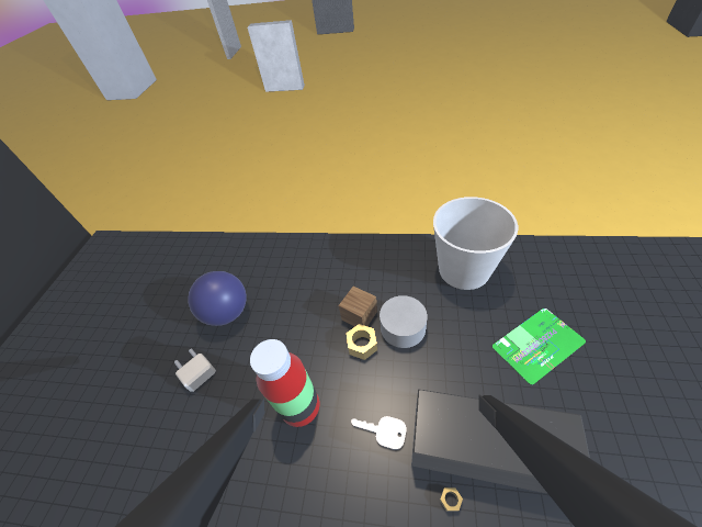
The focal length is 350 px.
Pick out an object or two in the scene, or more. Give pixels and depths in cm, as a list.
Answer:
- block (477, 444): 28.3 cm
- card (538, 345): 38.2 cm
- key (385, 432): 33.9 cm
- bottle (284, 382): 28.6 cm
- nut (456, 495): 29.7 cm
- cylinder (403, 321): 38.8 cm

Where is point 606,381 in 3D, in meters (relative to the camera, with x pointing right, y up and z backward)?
(0.256, -0.118, -0.351)

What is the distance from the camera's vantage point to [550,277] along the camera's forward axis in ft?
1.438

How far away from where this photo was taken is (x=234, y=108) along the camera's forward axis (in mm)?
2282

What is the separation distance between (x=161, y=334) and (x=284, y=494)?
0.250 metres

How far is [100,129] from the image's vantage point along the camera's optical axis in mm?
2289

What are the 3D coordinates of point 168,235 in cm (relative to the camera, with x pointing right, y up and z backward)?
(-29.6, 4.5, -56.6)

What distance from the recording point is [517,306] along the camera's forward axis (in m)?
0.416

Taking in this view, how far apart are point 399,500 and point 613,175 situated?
1691mm

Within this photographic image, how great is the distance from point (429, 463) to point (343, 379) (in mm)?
119

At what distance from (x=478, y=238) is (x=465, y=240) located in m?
0.017

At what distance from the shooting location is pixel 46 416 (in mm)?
389

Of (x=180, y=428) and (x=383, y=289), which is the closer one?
(x=180, y=428)

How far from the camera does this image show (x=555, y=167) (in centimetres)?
155.2

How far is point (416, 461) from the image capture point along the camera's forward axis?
0.303 m

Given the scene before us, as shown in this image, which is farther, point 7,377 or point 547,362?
point 7,377

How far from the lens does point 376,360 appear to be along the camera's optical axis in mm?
391
